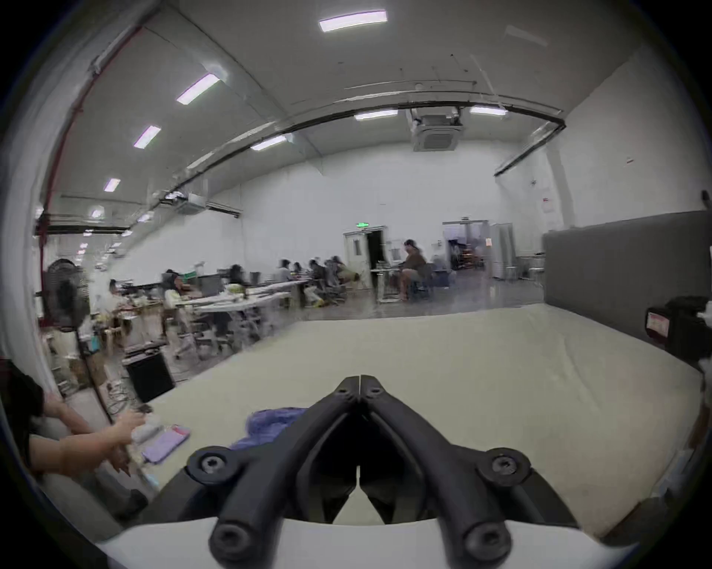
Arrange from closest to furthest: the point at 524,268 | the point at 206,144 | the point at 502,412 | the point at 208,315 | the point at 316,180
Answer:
the point at 502,412 < the point at 208,315 < the point at 206,144 < the point at 524,268 < the point at 316,180

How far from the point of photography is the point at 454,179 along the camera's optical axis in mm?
6431

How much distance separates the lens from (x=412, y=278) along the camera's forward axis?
13.703 feet

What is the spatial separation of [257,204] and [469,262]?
8.67m

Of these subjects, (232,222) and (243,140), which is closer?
(243,140)

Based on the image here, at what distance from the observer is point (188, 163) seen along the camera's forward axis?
182.72 inches

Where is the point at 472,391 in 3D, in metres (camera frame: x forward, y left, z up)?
(0.508, -0.341, -0.311)

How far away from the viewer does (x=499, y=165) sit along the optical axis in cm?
594.9

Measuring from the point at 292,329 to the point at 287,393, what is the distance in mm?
852

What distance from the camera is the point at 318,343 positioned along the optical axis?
1.10m

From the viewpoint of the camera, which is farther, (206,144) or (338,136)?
(338,136)

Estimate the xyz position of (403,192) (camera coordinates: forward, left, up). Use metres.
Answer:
(6.834, -1.654, 3.256)

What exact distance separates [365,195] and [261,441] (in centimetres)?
760.2

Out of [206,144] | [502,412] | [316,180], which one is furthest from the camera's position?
[316,180]

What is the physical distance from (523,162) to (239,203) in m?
12.04

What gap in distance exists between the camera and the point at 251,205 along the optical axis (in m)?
7.85

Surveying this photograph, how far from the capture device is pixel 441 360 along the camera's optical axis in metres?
0.74

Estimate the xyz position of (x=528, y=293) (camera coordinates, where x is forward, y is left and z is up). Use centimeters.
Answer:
(370.1, -383.3, -18.7)

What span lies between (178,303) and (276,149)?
656.3cm

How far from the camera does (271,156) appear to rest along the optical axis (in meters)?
6.41

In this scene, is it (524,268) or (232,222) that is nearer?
(524,268)

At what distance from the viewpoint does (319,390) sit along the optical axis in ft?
2.10

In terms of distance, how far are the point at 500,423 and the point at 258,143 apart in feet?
16.64
